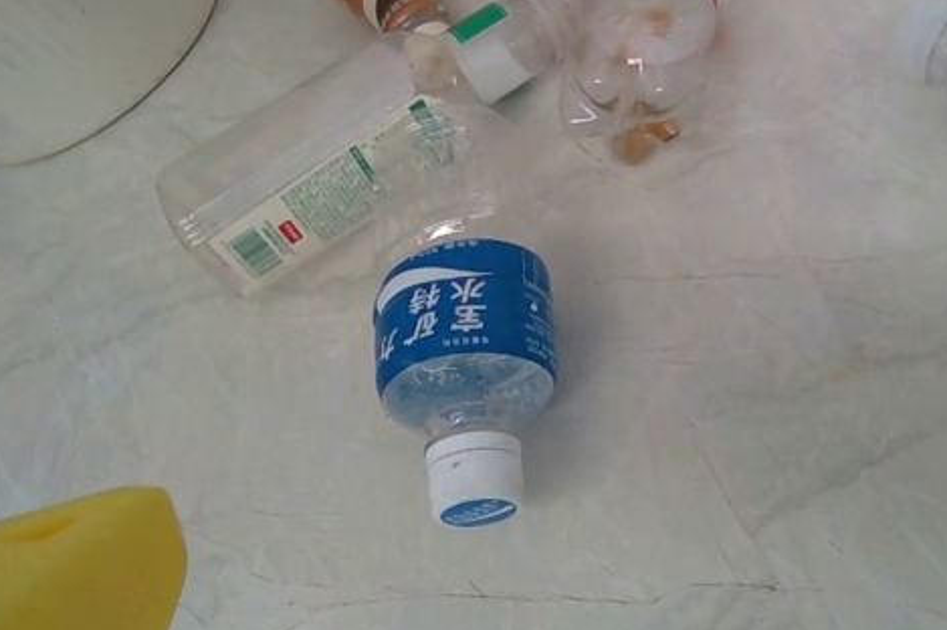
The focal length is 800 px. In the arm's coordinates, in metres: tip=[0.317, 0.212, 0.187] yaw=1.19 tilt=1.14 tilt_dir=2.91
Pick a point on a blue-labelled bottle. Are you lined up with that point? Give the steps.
Blue-labelled bottle: at (465, 322)
Where the gripper would land, going straight down: below the image
Error right in the image ≈ -0.072 m
Error up in the image ≈ 0.104 m
Image right, in the arm's axes = (cos(yaw), sin(yaw)) = (cos(1.19), sin(1.19)) = (0.372, 0.928)
Image up, in the arm's axes = (-sin(yaw), cos(yaw)) = (-0.928, 0.372)
Move = error right × image right + error up × image up = -0.072 × (0.372, 0.928) + 0.104 × (-0.928, 0.372) = (-0.123, -0.028) m
Target = tip + move = (0.317, 0.212) + (-0.123, -0.028) = (0.194, 0.184) m
Length of the move = √((-0.123)² + (-0.028)²) = 0.126 m
Lined up (within 0.02 m)? 0.126 ≥ 0.02, so no
